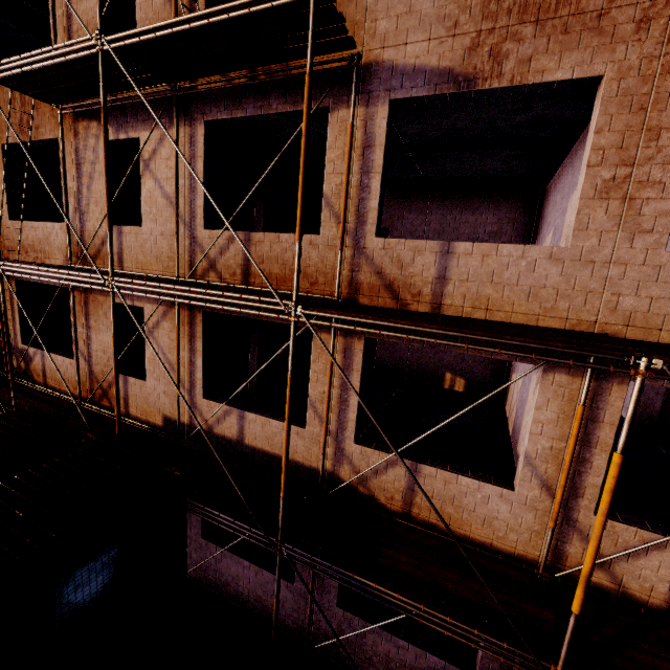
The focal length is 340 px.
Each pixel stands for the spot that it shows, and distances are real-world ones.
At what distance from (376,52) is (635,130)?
396cm

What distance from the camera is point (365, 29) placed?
5508mm

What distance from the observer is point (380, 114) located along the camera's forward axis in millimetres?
5609

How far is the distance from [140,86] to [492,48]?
22.5ft

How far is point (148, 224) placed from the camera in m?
8.12

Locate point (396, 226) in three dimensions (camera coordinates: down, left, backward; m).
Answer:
(-4.39, -2.48, -13.58)

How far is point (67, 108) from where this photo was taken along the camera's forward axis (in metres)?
8.66

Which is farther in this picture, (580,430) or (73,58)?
(73,58)

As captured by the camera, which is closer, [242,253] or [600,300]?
[600,300]

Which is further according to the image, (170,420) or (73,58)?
(170,420)

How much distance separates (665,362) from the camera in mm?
3236

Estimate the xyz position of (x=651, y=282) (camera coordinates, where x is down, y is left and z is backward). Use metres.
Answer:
(-0.71, -4.28, -4.53)

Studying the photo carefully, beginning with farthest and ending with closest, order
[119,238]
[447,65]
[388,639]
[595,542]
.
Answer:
[119,238]
[388,639]
[447,65]
[595,542]

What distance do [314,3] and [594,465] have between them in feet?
24.3

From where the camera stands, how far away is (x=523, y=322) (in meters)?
5.21

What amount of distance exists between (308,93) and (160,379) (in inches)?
294

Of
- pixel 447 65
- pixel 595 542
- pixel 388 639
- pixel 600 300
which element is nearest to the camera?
pixel 595 542

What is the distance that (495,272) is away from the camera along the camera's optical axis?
17.3 feet

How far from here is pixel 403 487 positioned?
6.43 metres

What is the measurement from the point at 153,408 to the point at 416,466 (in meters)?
7.01

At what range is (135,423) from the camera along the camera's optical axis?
9055mm

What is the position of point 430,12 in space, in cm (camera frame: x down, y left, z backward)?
(-492, -146, -510)

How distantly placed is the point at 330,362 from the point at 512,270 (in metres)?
3.43
